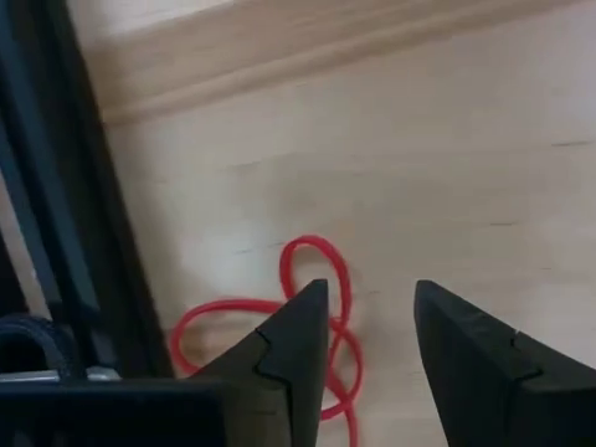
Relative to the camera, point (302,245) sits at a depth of 121 millimeters.
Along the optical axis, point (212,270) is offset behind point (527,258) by 29 millimeters.
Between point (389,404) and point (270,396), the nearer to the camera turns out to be point (270,396).
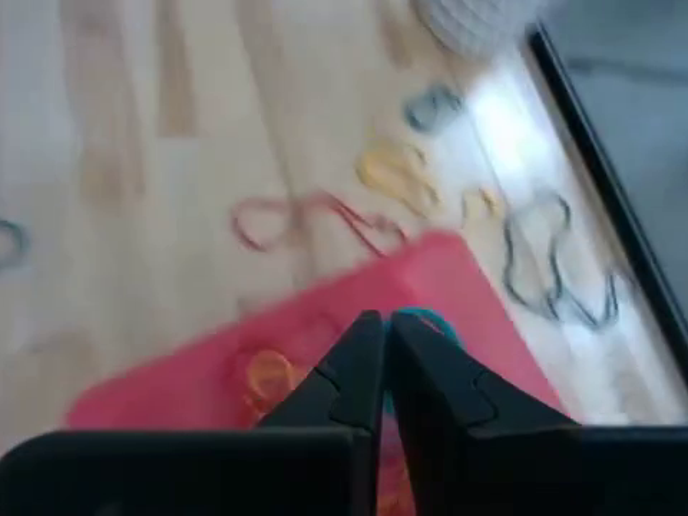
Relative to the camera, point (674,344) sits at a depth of 449 millimeters.
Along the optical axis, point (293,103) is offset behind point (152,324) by 114 millimeters.
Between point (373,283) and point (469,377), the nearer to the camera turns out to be point (469,377).
